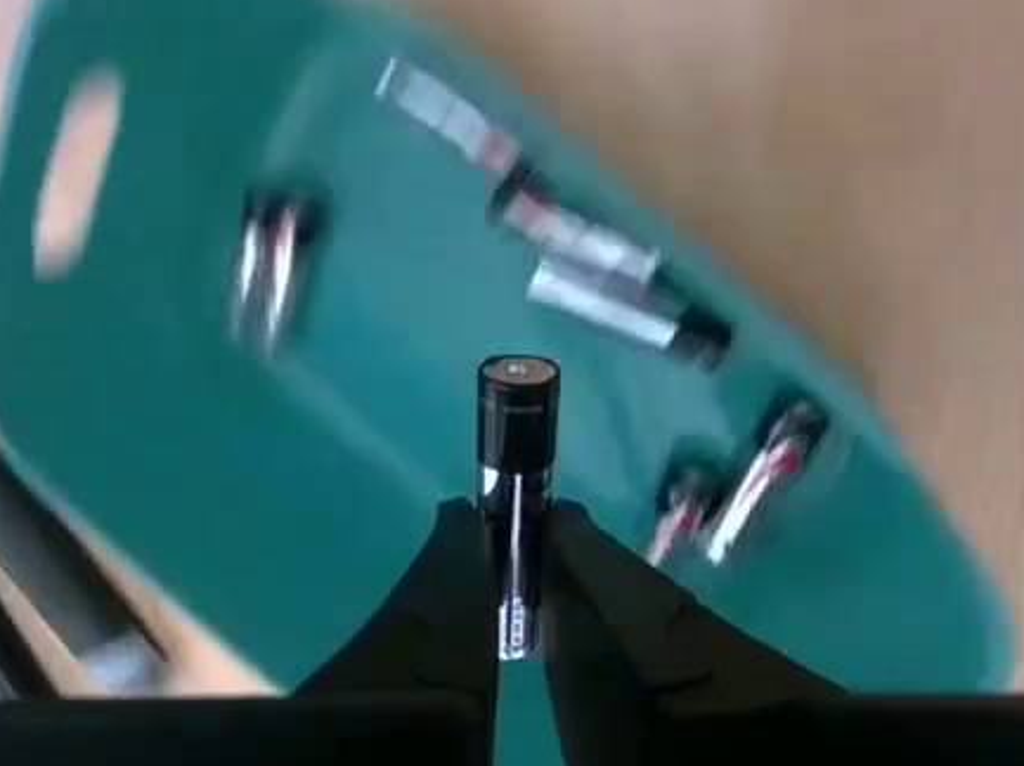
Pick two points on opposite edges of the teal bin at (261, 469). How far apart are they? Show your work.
Real span: about 15.1 cm
Edge pixels: (257, 665), (634, 197)
Apparent span = sqrt((634 - 257)^2 + (665 - 197)^2) = 601 px
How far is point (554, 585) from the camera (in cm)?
9.1
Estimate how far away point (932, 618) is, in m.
0.197
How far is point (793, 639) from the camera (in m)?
0.215
